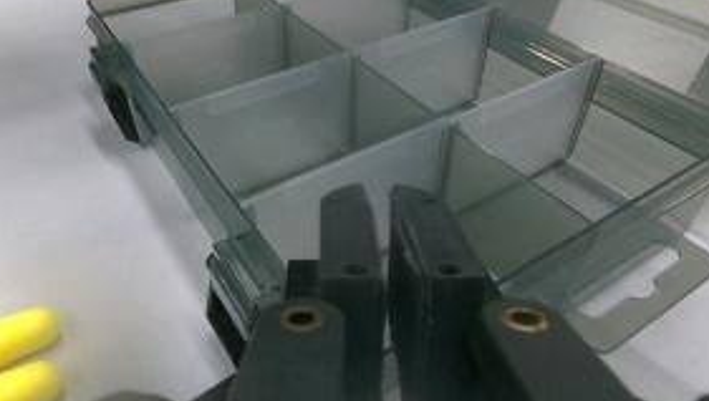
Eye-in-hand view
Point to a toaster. I can't tell, because I don't see any toaster.
Give a pixel on any yellow earplugs, and its distance along the optical axis in cm. (1, 377), 12 centimetres
